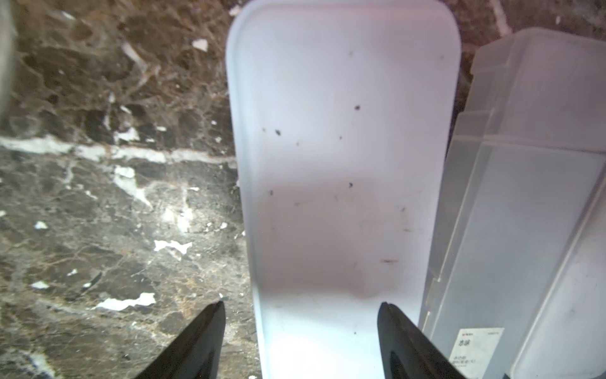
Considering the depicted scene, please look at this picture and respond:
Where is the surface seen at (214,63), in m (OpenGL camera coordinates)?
(-0.039, 0.056, -0.098)

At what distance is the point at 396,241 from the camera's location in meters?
0.103

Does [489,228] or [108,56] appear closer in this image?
[108,56]

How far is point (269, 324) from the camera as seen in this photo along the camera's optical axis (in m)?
0.110

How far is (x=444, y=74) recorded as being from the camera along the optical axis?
87mm

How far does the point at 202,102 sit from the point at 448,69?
10.9 cm

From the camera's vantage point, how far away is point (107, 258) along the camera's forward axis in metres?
0.116

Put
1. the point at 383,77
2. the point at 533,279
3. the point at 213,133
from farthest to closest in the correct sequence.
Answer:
the point at 533,279 → the point at 213,133 → the point at 383,77

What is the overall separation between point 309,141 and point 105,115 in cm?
9.5

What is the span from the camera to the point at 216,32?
0.094m

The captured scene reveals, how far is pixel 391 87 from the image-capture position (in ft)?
0.285

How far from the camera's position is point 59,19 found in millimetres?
86

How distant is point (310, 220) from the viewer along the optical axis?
0.096 meters

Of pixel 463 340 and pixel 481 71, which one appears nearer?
pixel 481 71

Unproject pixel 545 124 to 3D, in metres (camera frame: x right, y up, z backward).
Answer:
(0.117, 0.031, -0.101)

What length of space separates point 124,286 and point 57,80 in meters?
0.101

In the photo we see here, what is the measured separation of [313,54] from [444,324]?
0.508 feet

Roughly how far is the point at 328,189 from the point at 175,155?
78 mm

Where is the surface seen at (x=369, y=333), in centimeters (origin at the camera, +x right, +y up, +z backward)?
(3.8, -7.1, -11.6)

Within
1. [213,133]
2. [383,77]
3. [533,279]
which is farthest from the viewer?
[533,279]

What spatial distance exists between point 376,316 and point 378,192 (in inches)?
2.53

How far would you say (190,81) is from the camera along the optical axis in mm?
98

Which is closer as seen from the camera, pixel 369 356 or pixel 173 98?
pixel 173 98
